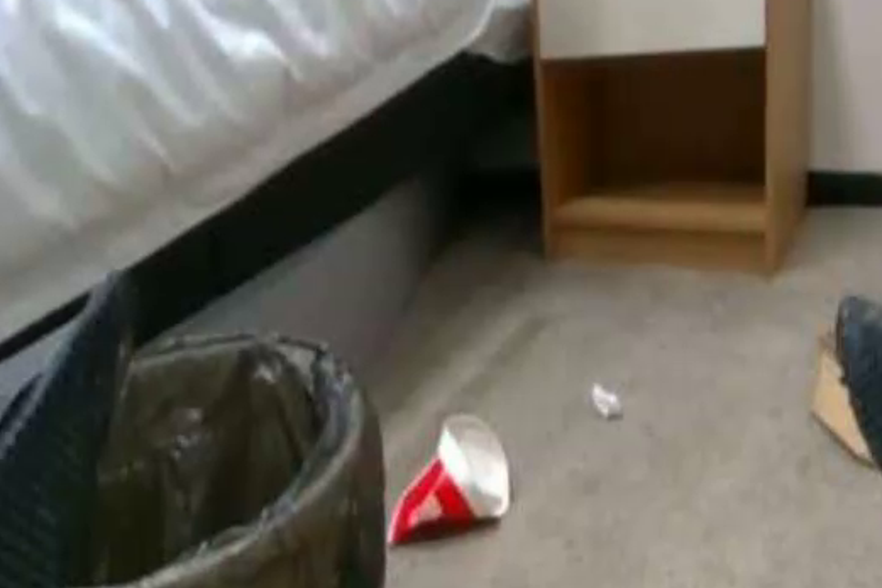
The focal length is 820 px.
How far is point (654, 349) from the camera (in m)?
1.121
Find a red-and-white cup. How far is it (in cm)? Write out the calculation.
Location: (461, 492)
Edges: (420, 473), (498, 518)
Size in pixels = sqrt((498 - 420)^2 + (518 - 473)^2) = 90 px
Actual size ≈ 9.0 cm
Distance from the camera = focal length * actual size / size in pixels = 820 * 9.0 / 90 = 82.0 cm
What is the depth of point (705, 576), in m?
0.752
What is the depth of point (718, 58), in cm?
139.6
